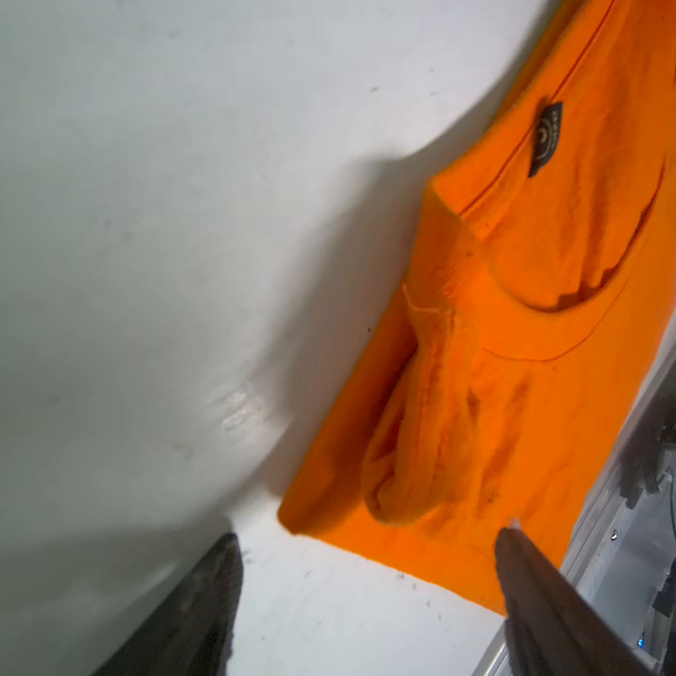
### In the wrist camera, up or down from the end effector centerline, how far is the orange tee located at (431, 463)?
Estimate: 2cm up.

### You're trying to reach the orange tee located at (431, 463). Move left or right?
Right, I think.

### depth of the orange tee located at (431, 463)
Its depth is about 9cm.

